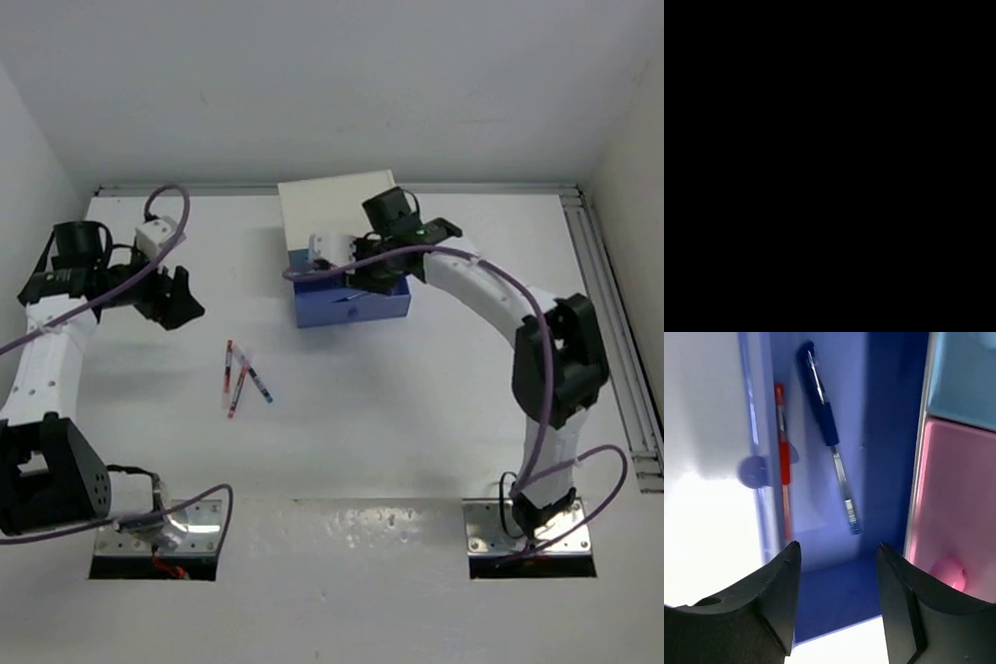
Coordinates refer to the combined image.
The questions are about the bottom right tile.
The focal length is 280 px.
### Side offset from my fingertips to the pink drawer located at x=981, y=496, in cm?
6 centimetres to the right

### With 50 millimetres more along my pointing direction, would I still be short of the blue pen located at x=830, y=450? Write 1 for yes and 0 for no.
1

